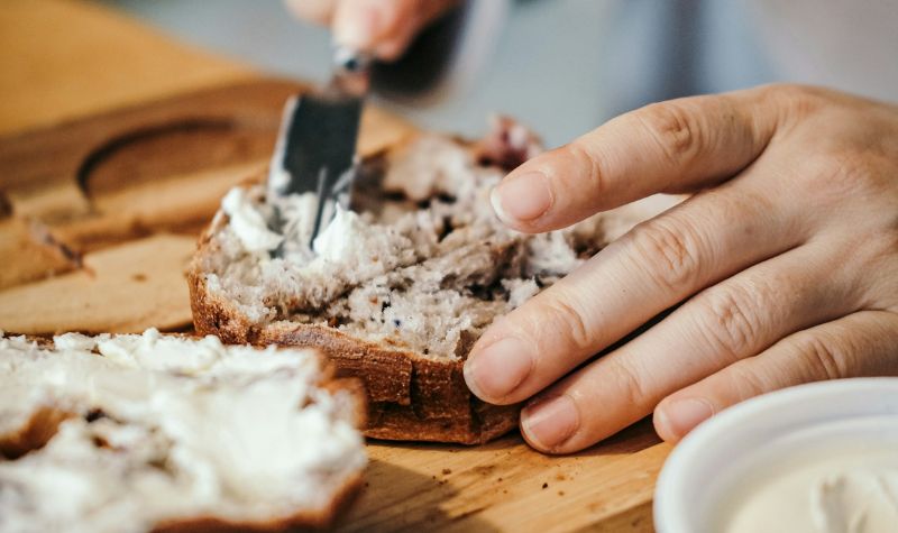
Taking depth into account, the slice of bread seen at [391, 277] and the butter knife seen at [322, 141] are 2.9 inches apart.
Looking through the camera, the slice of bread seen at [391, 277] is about 13.8 inches away.
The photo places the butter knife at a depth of 16.1 inches.
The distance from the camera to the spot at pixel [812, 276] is 13.3 inches.
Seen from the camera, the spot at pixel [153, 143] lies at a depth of 19.4 inches.
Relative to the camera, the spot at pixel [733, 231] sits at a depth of 13.2 inches.
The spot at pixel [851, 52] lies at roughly 20.1 inches from the camera.
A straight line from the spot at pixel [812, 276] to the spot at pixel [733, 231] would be 0.9 inches long.
